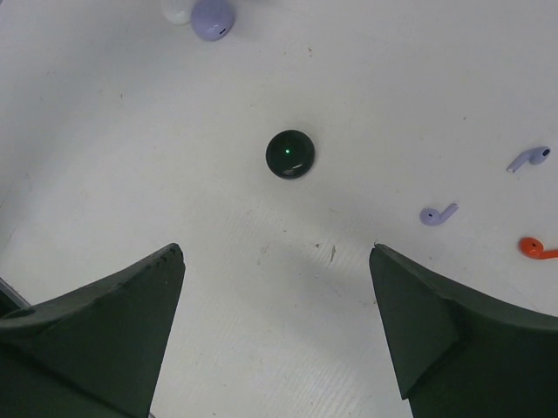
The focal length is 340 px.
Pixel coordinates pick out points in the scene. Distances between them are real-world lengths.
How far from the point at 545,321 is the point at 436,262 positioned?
24.1 centimetres

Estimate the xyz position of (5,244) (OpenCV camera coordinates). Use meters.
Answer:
(-0.347, 0.042, 0.424)

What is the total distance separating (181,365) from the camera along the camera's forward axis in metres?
0.340

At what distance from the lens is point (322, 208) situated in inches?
12.96

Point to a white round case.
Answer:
(177, 10)

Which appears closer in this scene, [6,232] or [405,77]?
[405,77]

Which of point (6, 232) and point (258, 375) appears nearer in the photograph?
point (258, 375)

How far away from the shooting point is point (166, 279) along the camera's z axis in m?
0.127

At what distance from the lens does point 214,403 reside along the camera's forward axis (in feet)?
1.068

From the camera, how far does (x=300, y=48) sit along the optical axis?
0.363 meters

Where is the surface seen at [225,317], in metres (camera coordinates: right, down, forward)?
(-0.055, 0.105, 0.336)

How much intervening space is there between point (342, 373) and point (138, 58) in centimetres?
42.3

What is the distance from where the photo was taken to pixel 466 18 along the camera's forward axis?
323 millimetres

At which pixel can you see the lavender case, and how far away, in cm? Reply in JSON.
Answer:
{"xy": [212, 17], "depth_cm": 37.8}

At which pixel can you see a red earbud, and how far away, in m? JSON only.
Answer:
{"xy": [537, 249], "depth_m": 0.271}

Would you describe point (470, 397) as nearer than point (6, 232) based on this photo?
Yes

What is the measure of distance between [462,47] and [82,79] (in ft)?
1.463

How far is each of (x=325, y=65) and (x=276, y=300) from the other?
245 millimetres

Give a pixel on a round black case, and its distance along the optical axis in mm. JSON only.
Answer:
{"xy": [289, 154], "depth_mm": 326}

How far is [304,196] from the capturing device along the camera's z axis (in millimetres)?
336

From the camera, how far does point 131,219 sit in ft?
1.256
